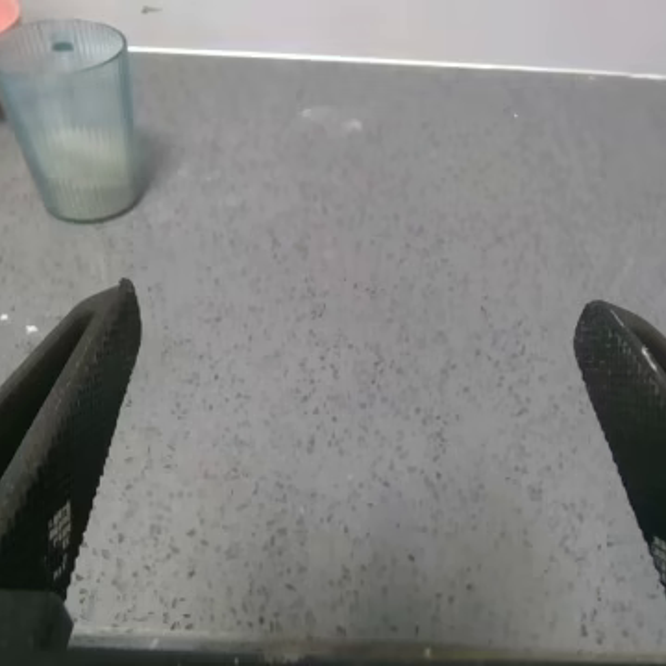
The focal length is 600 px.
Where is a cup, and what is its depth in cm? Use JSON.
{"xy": [54, 56], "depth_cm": 39.0}
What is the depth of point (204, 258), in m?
0.396
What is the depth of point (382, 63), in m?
0.616
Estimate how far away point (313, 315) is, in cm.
36.4
